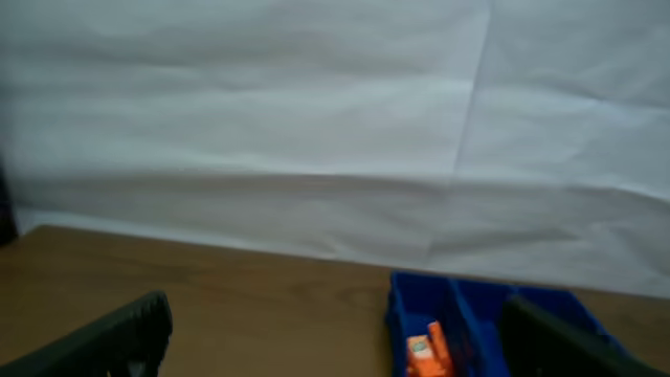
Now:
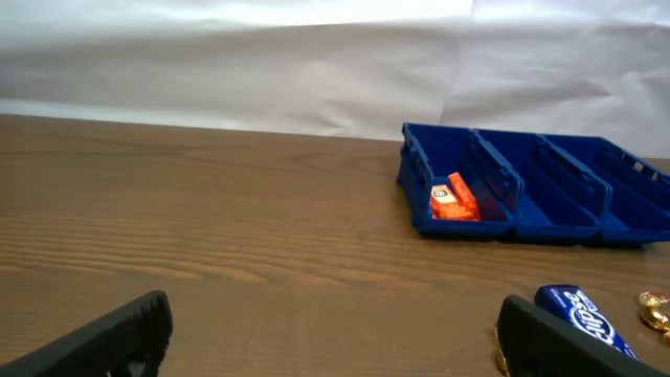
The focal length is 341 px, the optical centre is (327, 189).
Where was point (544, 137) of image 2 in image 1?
[516, 289]
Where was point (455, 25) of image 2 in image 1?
[439, 180]
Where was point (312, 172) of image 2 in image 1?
[308, 306]
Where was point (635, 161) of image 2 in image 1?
[597, 325]
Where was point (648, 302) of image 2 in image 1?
out of view
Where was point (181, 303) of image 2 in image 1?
out of view
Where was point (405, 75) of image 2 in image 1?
[396, 216]
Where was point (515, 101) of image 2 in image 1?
[496, 240]
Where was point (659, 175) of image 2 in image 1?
[616, 345]
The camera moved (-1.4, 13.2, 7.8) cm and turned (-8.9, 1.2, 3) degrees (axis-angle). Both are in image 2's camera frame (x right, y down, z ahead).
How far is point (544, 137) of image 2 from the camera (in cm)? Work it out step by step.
Same point in image 1: (516, 289)
Lens distortion: small
With the camera's turn undone = (516, 289) rotated by (8.9, -1.2, -3) degrees = (505, 223)
Disparity in y = 223 − 137 = 86 px
Pixels from centre = 223 − 189 = 34 px
Depth = (focal length × move down − pixels from centre × move ahead) / disparity = (341 × 13.2 − 34 × 7.8) / 86 = (4501.2 − 265.2) / 86 = 4236 / 86 = 49.3 cm
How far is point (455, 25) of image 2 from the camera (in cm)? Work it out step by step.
Same point in image 1: (439, 180)
Lens distortion: small
With the camera's turn undone = (439, 180) rotated by (8.9, -1.2, -3) degrees = (431, 121)
Disparity in y = 121 − 25 = 96 px
Pixels from centre = 121 − 189 = -68 px
Depth = (focal length × move down − pixels from centre × move ahead) / disparity = (341 × 13.2 − (-68) × 7.8) / 96 = (4501.2 − (-530.4)) / 96 = 5031.6 / 96 = 52.4 cm
